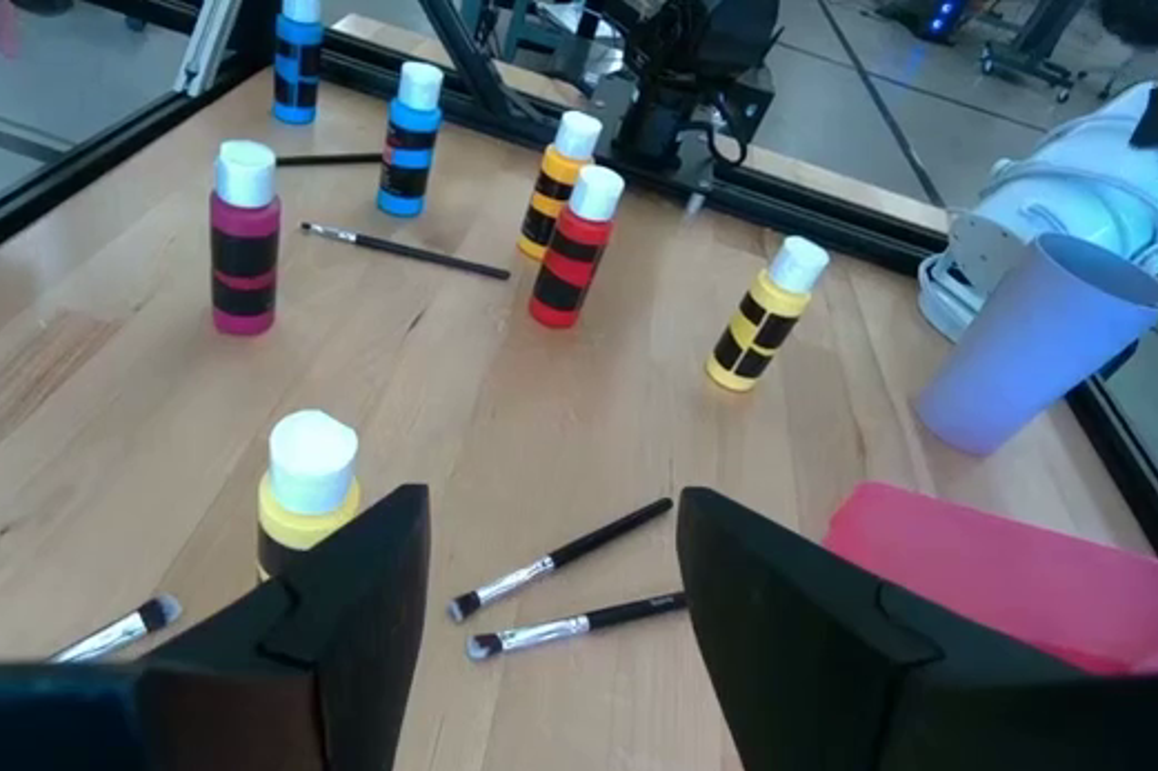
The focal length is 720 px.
<question>If the arm must stay on the far side of the pink black-banded bottle near column 243, row 198 from the yellow bottle near column 579, row 129, which side of the pink black-banded bottle near column 243, row 198 should it be on, right or left?
1. left
2. right</question>
<answer>1. left</answer>
<question>If the arm carries something sideways from the pink black-banded bottle near column 243, row 198 to the yellow bottle near column 579, row 129, which direction does it move across the picture, right or left?
1. right
2. left</question>
<answer>1. right</answer>
